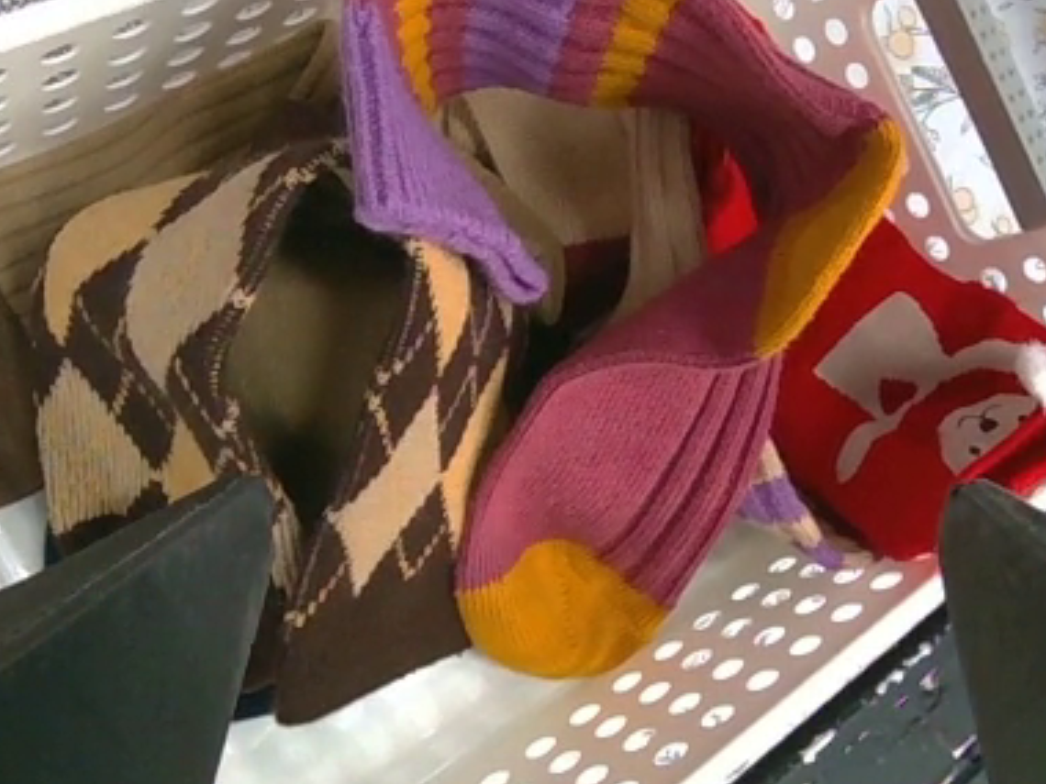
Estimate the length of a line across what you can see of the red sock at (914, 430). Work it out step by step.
Physical size ≈ 8.1 cm
Opposite edges: (846, 525), (1009, 300)
Apparent size = √((1009 − 846)² + (525 − 300)²) = 278 px
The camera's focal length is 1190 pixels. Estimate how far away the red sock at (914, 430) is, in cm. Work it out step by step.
Depth = focal length × physical size / apparent size = 1190 × 8.1 / 278 = 34.7 cm
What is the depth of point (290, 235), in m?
0.243
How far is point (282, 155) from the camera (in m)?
0.226
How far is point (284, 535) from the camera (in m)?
0.248
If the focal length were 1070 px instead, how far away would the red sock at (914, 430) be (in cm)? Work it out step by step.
Depth = focal length × physical size / apparent size = 1070 × 8.1 / 278 = 31.2 cm
